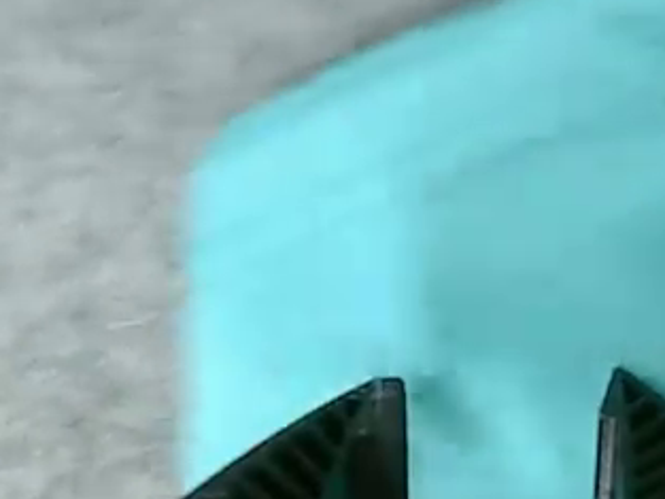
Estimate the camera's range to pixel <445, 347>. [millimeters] 147
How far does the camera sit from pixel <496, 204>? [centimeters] 14.0
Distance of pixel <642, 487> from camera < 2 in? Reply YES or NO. NO
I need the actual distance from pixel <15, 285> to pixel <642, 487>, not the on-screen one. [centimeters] 11.1
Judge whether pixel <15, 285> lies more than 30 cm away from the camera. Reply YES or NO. NO
